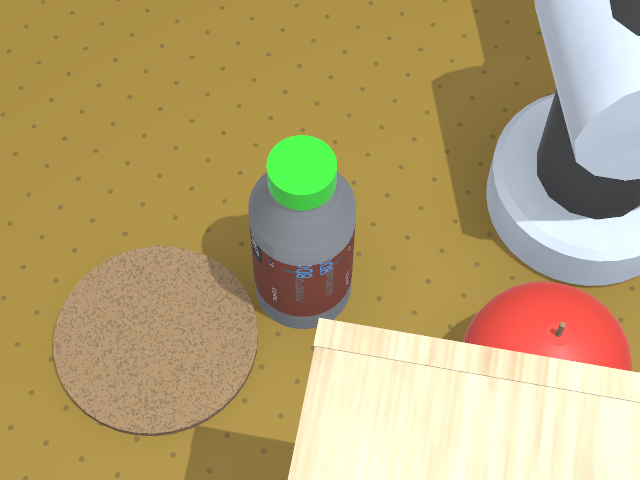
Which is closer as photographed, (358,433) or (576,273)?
(358,433)

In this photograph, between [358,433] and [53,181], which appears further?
[53,181]

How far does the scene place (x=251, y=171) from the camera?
653mm

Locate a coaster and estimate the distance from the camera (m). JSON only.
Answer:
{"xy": [155, 340], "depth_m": 0.602}

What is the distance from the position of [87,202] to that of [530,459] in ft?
1.072

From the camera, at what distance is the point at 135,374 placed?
0.593 meters

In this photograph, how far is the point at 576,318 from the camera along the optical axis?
53.6 cm

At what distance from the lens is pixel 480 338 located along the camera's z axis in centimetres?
54.4

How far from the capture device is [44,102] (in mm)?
673

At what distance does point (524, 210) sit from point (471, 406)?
0.716 feet

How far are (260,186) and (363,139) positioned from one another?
0.441ft

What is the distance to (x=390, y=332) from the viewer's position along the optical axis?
0.414m

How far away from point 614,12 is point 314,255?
0.537 ft

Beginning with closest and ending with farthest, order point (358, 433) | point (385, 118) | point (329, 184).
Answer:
1. point (358, 433)
2. point (329, 184)
3. point (385, 118)

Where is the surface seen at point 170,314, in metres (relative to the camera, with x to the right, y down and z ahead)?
(-0.074, 0.037, 0.608)

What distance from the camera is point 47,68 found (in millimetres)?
684

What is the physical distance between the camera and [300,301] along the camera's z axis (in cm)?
58.1

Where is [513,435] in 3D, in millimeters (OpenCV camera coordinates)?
(63, 64, 397)
